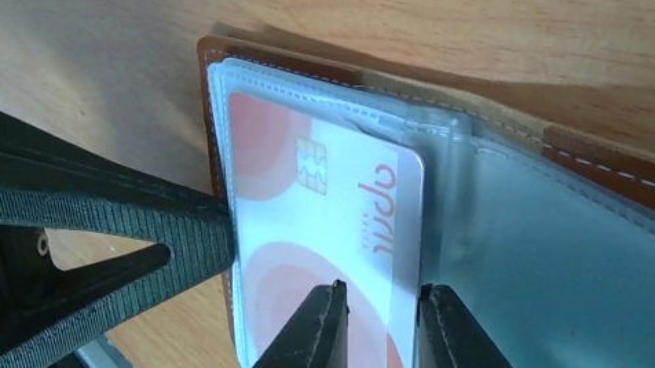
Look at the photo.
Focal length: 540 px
Prompt: To set a sponge in the opposite half of the image from the wallet at [647, 287], should the robot put it in the left or right half?
(a) left
(b) right
Response: (a) left

Prompt: On a slide of this picture viewed from its printed side, which way from the wallet at [647, 287] is the credit card at [329, 195], right or left?
(a) right
(b) left
Response: (b) left

Prompt: Suppose a depth sensor's output is colored so far things are bright and near things are dark. Which of the wallet at [647, 287] or the credit card at [329, 195] shows up brighter?
(a) the wallet
(b) the credit card
Response: (b) the credit card

